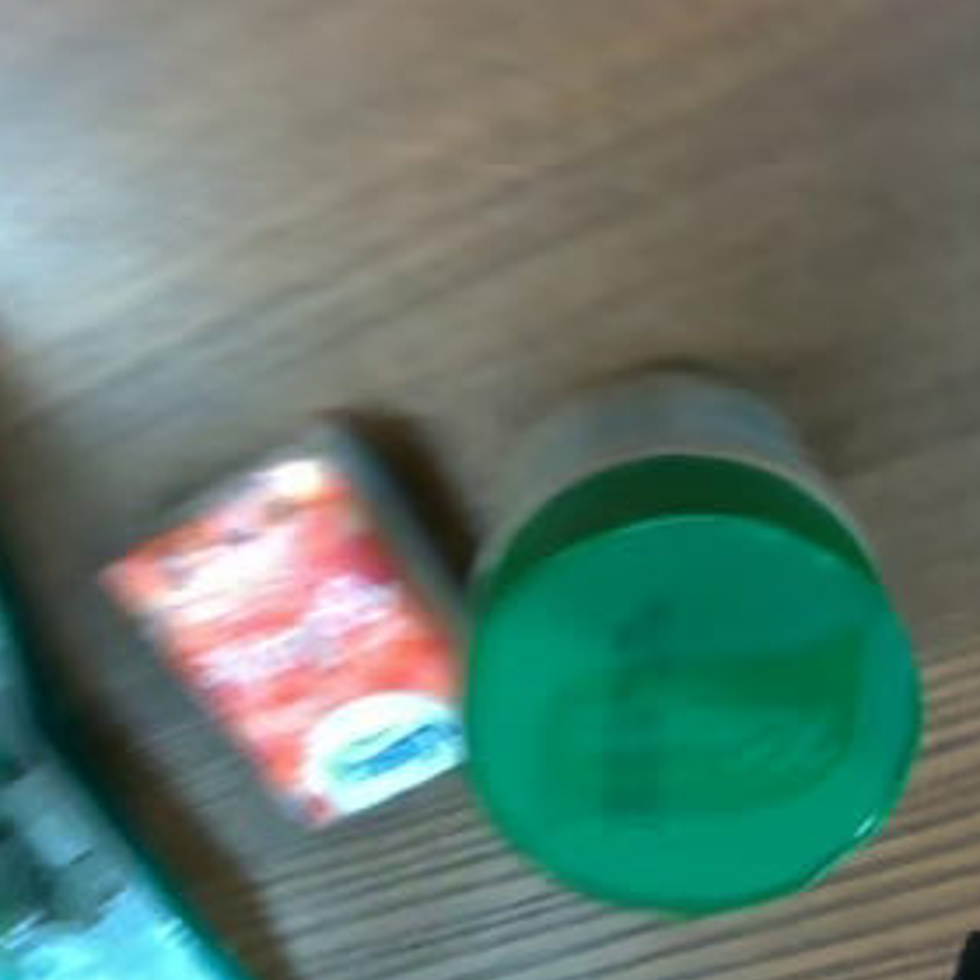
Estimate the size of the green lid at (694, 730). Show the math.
True size ~ 6.7 cm
Opposite edges: (694, 460), (694, 911)
Size in pixels = 911 - 460 = 451 px
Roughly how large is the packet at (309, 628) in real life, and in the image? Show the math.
True size ~ 7.3 cm
Opposite edges: (218, 491), (414, 785)
Size in pixels = sqrt((414 - 218)**2 + (785 - 491)**2) = 353 px
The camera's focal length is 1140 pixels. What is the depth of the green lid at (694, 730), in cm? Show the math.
Depth = focal length * true size / size in pixels = 1140 * 6.7 / 451 = 16.9 cm
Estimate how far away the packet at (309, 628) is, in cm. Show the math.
Depth = focal length * true size / size in pixels = 1140 * 7.3 / 353 = 23.6 cm
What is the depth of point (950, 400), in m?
0.220
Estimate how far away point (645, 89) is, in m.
0.205
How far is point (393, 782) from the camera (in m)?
0.239
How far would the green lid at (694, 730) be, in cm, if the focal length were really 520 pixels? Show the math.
Depth = focal length * true size / size in pixels = 520 * 6.7 / 451 = 7.7 cm
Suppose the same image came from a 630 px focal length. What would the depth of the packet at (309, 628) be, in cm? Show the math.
Depth = focal length * true size / size in pixels = 630 * 7.3 / 353 = 13.0 cm
